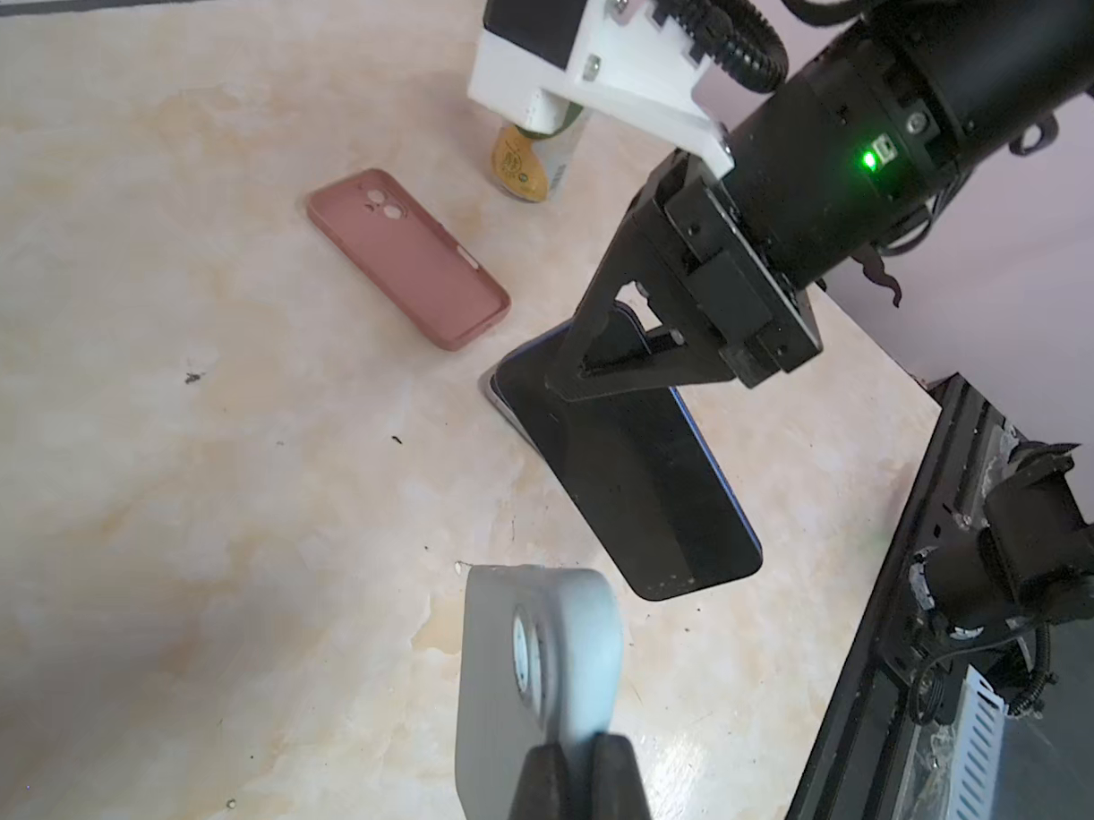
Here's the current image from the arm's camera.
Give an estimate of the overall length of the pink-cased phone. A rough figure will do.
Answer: Around 16 centimeters.
